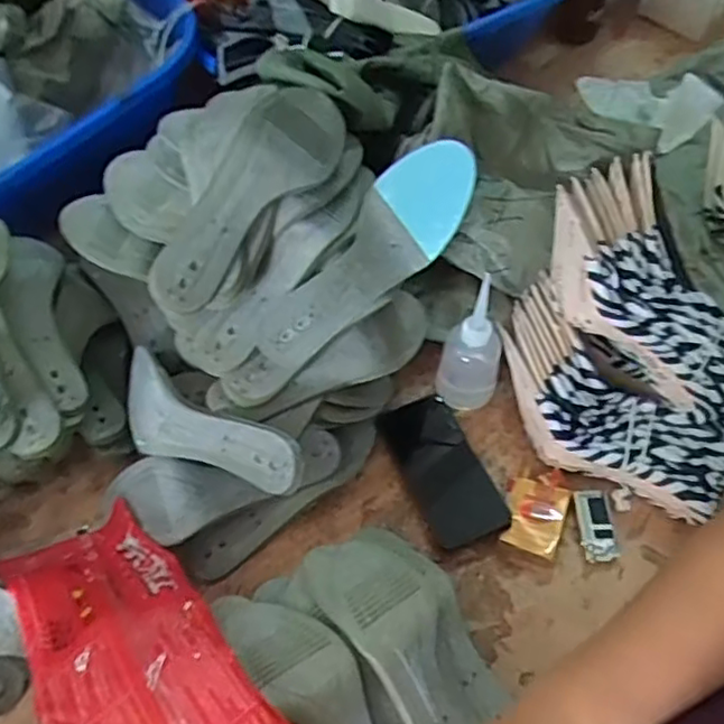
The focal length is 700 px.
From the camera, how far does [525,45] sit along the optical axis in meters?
1.10

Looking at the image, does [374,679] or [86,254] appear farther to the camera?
[86,254]

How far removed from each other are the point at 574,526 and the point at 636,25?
2.935ft

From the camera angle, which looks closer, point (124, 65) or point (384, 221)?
point (384, 221)

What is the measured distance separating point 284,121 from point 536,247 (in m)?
0.31

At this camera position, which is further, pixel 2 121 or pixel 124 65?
pixel 124 65

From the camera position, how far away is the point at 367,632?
1.807 feet

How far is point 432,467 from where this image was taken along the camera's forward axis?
0.96 metres

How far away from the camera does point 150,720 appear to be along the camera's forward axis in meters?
0.49

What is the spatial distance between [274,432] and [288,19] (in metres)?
0.50

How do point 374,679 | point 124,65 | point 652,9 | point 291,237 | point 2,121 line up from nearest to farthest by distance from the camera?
point 374,679 → point 291,237 → point 2,121 → point 124,65 → point 652,9

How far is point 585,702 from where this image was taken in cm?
35.4

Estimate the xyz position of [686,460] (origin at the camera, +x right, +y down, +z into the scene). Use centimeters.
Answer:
(31.3, 9.5, 67.8)

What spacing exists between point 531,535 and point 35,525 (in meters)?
0.49

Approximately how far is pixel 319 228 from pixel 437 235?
0.350 ft

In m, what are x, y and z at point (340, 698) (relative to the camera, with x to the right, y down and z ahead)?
(-0.016, 0.253, 0.527)

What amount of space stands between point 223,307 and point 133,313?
172 millimetres

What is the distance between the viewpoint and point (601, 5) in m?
1.12

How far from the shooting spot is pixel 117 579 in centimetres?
63.8

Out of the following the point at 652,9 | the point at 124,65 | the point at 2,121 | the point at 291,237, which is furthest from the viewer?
the point at 652,9

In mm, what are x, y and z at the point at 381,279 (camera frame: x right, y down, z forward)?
(18, -75, 643)

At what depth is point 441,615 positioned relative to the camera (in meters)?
0.60

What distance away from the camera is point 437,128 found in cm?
69.9
